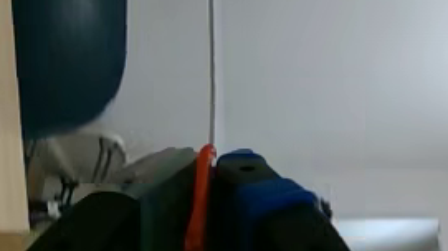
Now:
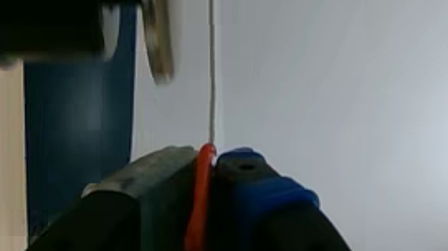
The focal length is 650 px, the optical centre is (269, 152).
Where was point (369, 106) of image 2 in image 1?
[372, 4]
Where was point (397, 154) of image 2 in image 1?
[400, 54]
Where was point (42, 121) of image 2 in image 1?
[31, 14]
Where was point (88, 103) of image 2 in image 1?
out of view
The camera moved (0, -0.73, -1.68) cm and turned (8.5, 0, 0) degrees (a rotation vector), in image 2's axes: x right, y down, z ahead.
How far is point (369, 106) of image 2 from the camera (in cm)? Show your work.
Match in image 1: (372, 4)
Lens distortion: small
With the camera's turn undone = (372, 4) rotated by (-8.5, 0, 0) degrees = (370, 103)
Parallax in y = 103 − 106 = -3 px, too small to triangulate
Depth ≈ 165.8 cm
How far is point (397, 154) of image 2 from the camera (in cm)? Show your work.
Match in image 1: (400, 54)
Lens distortion: small
With the camera's turn undone = (400, 54) rotated by (-8.5, 0, 0) degrees = (399, 151)
Parallax in y = 151 − 154 = -3 px, too small to triangulate
Depth ≈ 186.5 cm
